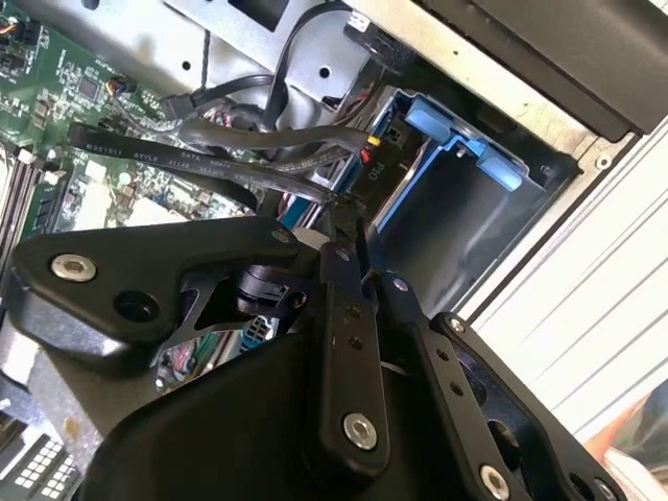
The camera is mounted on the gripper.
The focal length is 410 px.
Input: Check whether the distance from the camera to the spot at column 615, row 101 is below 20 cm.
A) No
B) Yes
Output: B)
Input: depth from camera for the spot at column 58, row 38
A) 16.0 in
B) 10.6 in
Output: B)
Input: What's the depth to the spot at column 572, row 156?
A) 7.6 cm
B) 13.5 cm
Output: B)
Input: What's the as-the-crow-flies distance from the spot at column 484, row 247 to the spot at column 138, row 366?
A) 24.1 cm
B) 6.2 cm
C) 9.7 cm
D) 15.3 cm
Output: D)
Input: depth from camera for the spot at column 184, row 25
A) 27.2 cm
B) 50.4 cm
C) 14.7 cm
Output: A)
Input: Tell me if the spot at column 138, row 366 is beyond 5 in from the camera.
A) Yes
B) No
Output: B)
